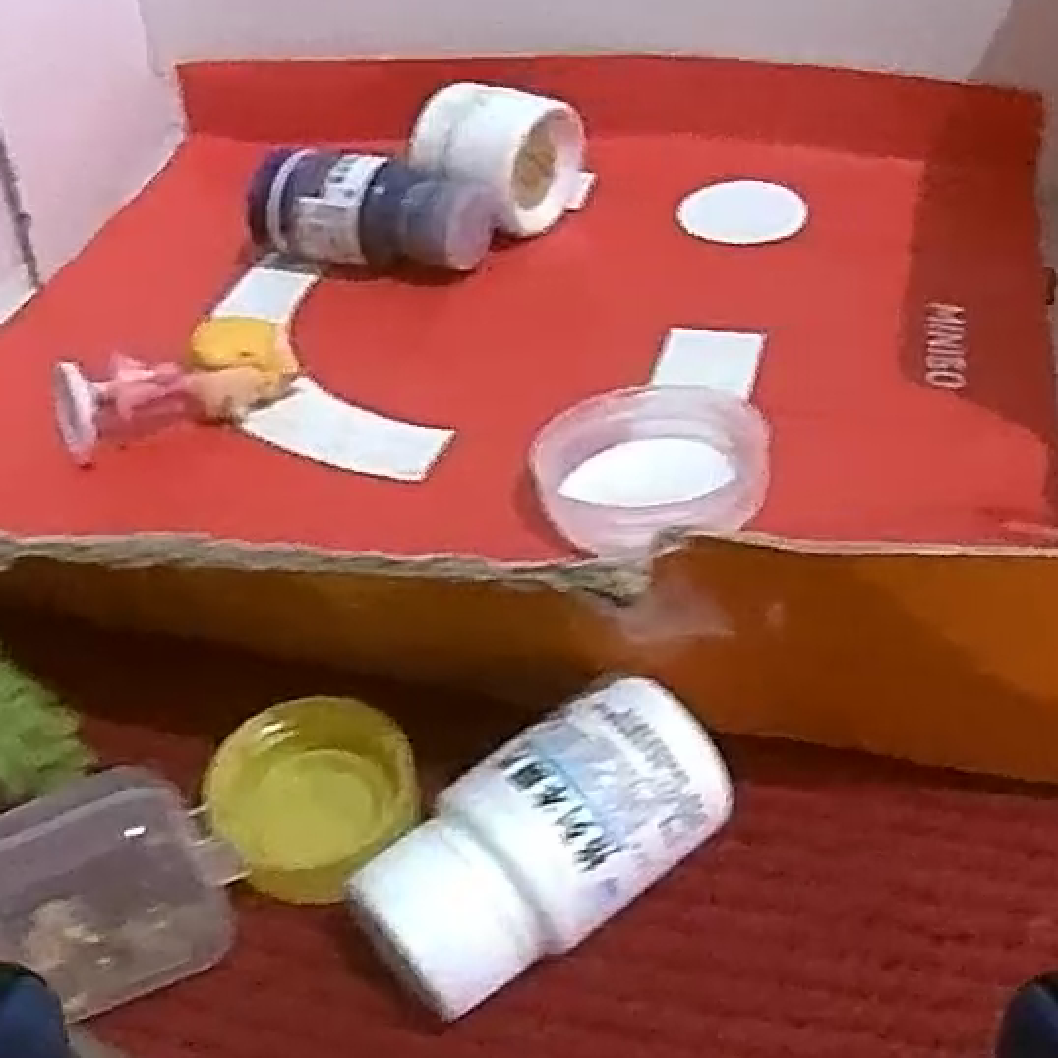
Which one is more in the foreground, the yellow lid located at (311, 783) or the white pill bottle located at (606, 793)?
white pill bottle
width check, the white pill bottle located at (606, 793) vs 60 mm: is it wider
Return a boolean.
False
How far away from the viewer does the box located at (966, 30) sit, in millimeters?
261
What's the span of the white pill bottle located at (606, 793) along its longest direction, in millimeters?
49
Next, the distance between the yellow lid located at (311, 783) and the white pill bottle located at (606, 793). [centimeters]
4.9
